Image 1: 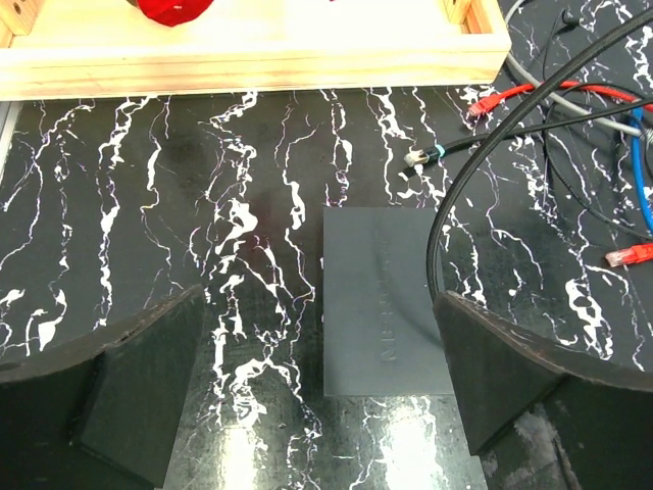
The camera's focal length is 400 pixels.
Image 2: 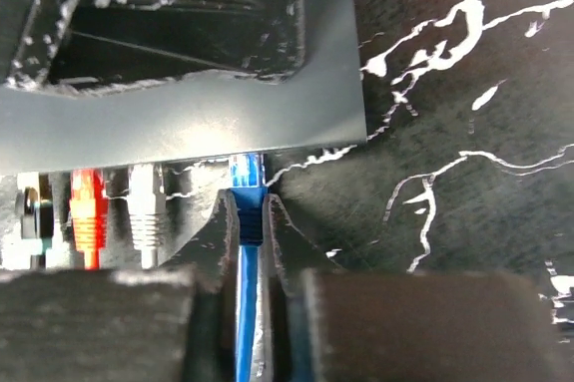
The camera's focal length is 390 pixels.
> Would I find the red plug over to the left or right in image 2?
Left.
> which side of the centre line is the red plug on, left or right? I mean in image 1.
Right.
